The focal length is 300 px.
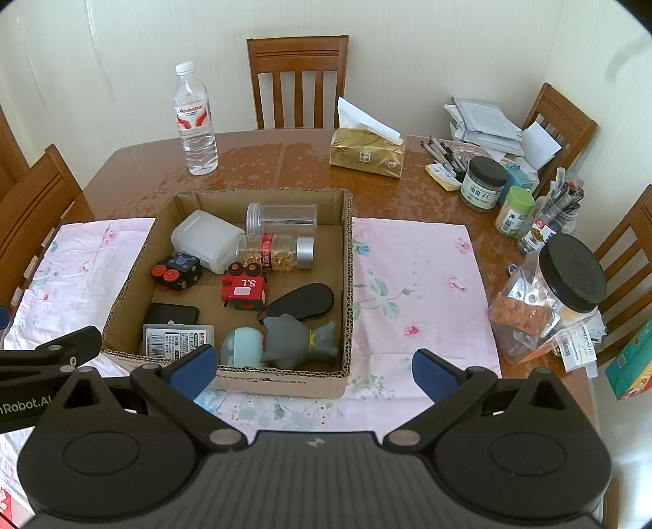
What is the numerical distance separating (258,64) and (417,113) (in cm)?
71.3

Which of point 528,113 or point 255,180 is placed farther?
point 528,113

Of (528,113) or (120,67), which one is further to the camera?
(528,113)

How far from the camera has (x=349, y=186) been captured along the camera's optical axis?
50.3 centimetres

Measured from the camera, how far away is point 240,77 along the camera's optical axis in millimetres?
1032

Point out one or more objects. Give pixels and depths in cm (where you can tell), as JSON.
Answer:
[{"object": "red toy train", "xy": [244, 289], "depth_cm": 32.4}, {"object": "pink floral cloth", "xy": [419, 285], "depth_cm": 38.2}, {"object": "water bottle", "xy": [195, 122]}, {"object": "pale blue toy", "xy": [242, 346], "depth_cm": 29.6}, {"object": "big black-lidded jar", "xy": [570, 280], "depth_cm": 21.4}, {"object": "tissue pack", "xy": [366, 150], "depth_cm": 48.8}]

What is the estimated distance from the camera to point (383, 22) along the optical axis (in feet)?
2.721

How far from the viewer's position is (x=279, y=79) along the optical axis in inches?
39.71

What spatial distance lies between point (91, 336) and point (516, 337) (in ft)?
1.317

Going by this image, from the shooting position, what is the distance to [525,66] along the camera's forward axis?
2.795 feet

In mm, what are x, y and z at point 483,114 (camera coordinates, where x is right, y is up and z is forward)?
(687, 676, 967)

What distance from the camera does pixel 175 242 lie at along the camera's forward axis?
1.184 feet

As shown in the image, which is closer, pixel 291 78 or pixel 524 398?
pixel 524 398

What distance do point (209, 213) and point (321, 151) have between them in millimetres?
280

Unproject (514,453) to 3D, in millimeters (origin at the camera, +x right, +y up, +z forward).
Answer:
(39, -35, 43)

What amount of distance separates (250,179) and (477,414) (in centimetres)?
52.4

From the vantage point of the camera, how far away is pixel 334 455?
0.167 feet

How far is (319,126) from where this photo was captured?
3.847ft
